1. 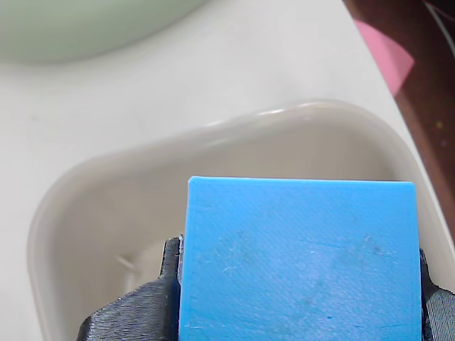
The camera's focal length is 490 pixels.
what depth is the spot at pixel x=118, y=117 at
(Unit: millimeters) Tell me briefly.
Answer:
341 millimetres.
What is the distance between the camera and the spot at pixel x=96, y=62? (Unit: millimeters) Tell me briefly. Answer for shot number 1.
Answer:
359 millimetres, roughly.
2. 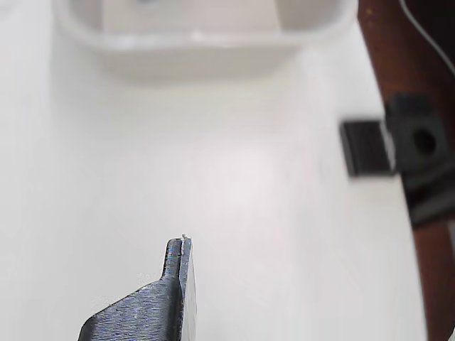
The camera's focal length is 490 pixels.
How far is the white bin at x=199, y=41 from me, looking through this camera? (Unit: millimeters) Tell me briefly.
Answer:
About 304 millimetres from the camera.
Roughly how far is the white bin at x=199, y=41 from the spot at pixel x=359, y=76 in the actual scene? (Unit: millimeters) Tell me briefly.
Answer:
My estimate is 161 millimetres.
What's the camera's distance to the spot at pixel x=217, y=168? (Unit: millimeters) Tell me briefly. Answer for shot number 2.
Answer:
Depth: 355 millimetres.
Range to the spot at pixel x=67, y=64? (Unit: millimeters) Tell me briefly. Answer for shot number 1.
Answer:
Roughly 358 millimetres.
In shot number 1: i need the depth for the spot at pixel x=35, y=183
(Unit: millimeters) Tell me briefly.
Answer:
About 323 millimetres.
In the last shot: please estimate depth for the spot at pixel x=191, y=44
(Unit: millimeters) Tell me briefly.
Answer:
Around 305 millimetres.
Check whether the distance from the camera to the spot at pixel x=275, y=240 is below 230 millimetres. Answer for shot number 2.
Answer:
Nope.
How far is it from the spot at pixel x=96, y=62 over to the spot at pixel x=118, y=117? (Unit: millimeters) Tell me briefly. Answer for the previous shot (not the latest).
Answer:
Around 56 millimetres.
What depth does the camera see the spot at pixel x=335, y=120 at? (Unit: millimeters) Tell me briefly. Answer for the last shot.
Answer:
I'd say 384 millimetres.
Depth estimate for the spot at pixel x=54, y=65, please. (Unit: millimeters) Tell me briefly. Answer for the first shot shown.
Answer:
I'd estimate 358 millimetres.
